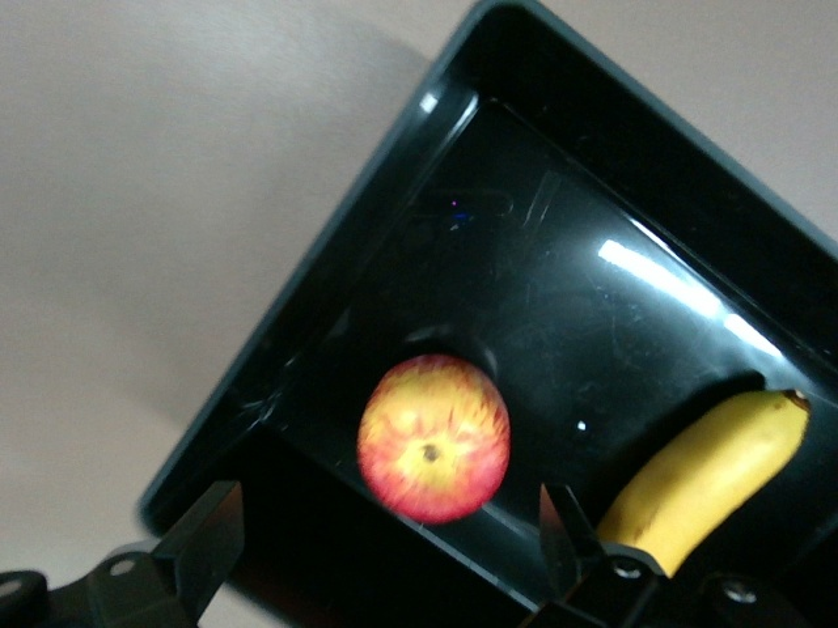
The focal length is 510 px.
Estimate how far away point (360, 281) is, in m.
0.278
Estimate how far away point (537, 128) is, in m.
0.250
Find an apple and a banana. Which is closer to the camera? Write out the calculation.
Apple: pixel (435, 421), depth ≈ 22.0 cm
Banana: pixel (726, 457), depth ≈ 24.5 cm
Comparison: 22.0 < 24.5
Closer to the camera: apple
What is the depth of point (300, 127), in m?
0.262
